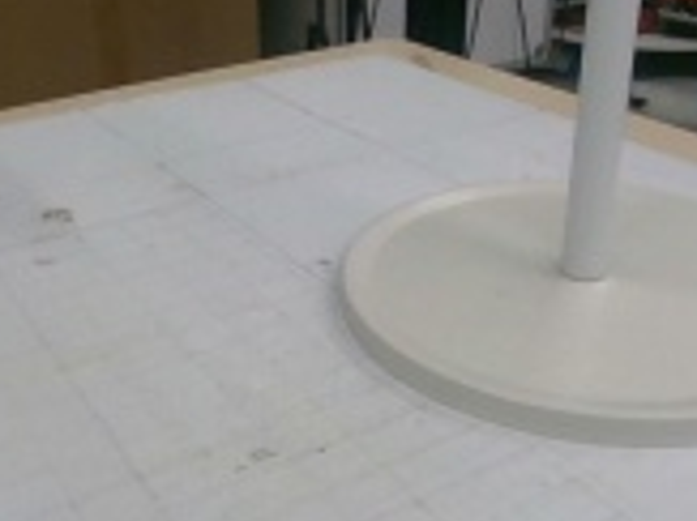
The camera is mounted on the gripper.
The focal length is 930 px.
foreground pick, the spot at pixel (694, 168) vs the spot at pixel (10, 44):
The spot at pixel (694, 168).
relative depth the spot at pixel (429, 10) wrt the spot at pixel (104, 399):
1206 millimeters.
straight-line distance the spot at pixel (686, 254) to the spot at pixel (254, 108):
344 millimeters.
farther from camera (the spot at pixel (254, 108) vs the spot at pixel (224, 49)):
The spot at pixel (224, 49).
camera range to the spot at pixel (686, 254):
412 millimeters.
